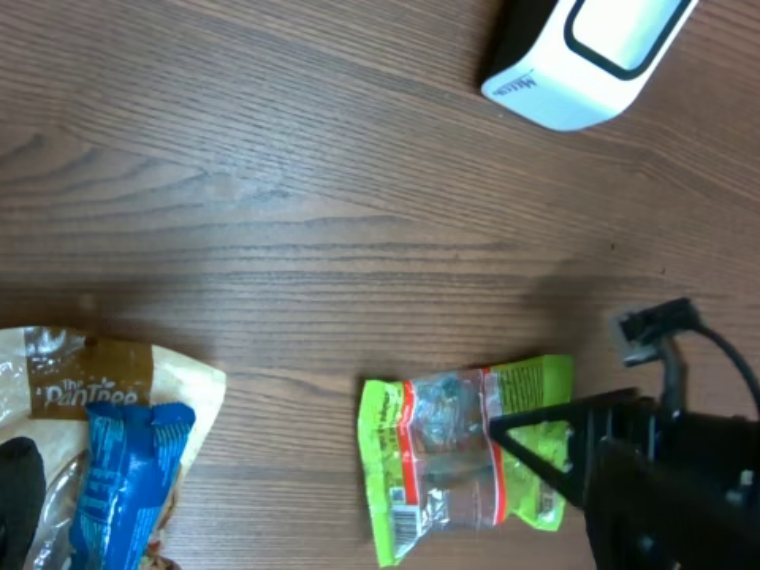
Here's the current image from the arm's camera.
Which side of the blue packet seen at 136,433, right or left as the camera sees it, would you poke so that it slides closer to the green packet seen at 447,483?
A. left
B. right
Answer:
A
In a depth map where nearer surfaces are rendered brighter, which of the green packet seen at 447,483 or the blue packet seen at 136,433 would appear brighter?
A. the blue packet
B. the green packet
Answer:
A
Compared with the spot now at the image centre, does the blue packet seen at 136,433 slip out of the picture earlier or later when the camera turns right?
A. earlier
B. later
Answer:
A
